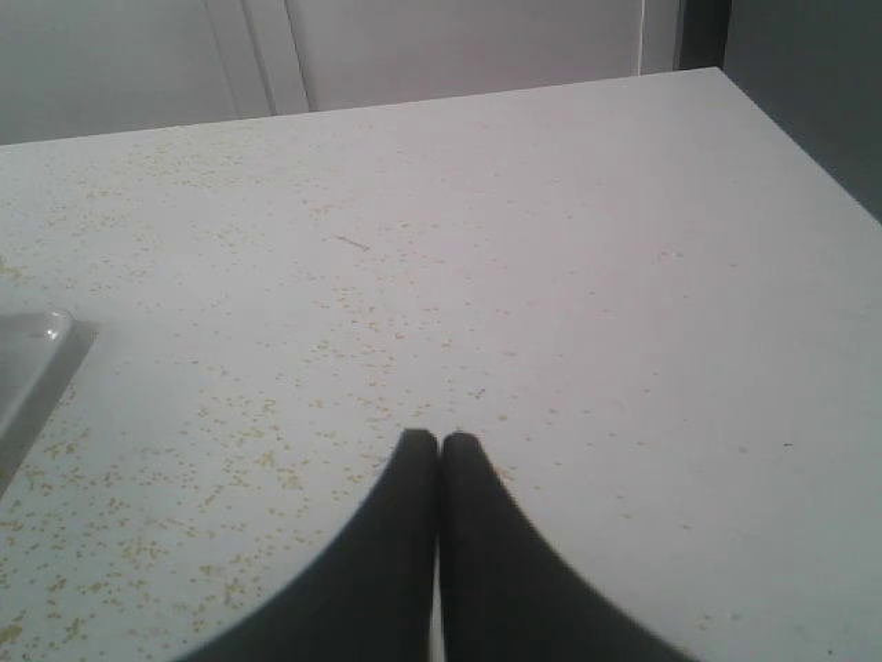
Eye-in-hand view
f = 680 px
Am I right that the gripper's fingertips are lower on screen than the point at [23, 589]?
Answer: no
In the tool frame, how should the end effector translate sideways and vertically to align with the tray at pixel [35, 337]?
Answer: left 24.2 centimetres; down 9.4 centimetres
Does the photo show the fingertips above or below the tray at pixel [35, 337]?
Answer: below
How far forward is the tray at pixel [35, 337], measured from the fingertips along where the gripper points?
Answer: 28.6 centimetres
